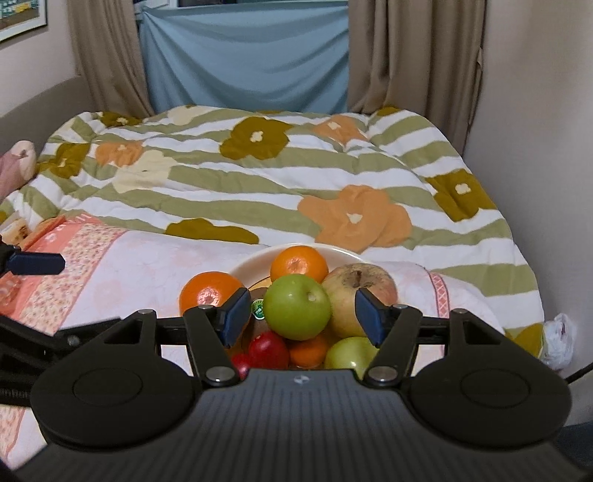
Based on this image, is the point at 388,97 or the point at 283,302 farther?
the point at 388,97

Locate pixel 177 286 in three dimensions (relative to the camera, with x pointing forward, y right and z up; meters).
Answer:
(0.301, -0.145, -0.067)

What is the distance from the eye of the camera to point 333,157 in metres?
0.790

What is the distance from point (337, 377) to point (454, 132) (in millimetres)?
1425

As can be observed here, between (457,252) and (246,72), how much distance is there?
1.296 metres

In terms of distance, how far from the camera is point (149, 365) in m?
0.054

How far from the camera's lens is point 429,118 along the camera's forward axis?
1.156 m

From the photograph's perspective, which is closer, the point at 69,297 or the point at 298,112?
the point at 69,297

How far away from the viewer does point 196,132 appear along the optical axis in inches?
39.53

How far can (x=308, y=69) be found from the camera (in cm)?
124.3

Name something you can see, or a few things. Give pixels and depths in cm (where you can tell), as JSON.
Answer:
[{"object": "green sticker", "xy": [258, 310]}, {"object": "quilted bed", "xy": [259, 178], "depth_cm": 77.2}, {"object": "dull yellow-red apple", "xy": [343, 298], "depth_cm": 22.1}, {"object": "smaller orange", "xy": [298, 265], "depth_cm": 26.8}, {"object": "green apple", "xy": [297, 307], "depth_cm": 19.7}]

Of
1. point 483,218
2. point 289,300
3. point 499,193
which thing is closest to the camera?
point 289,300

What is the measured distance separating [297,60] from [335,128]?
527mm

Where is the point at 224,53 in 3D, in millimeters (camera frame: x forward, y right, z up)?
(1202, -398, 920)

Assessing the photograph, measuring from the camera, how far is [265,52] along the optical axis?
1.196 meters

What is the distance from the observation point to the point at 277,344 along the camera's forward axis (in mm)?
203

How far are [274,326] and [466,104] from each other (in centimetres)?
132.6

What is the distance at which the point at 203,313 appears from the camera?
0.301 ft
